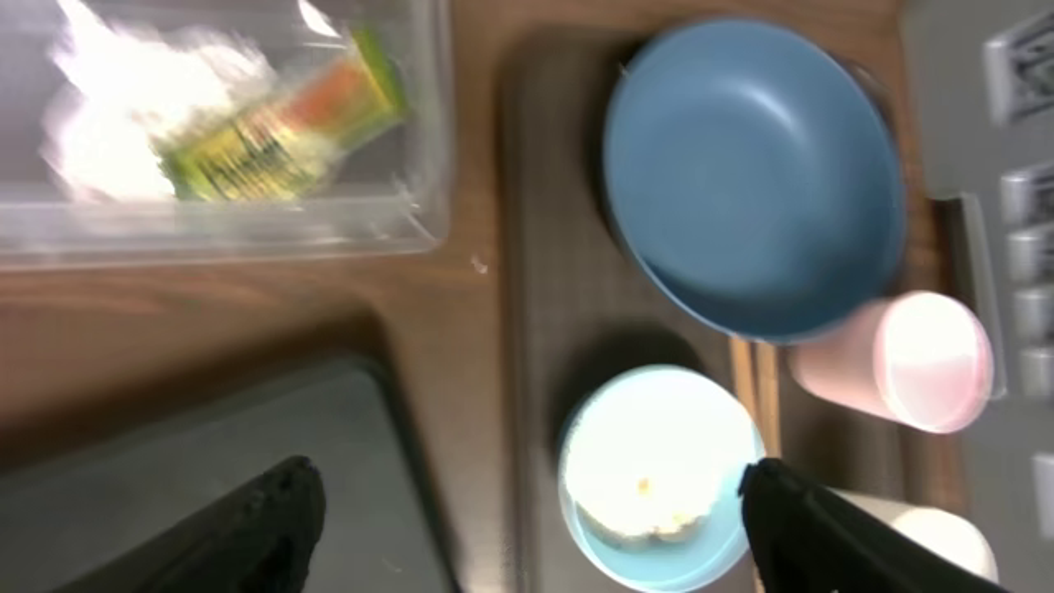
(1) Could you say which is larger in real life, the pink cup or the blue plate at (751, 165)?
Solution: The blue plate.
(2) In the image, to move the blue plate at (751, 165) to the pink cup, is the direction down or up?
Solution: Down.
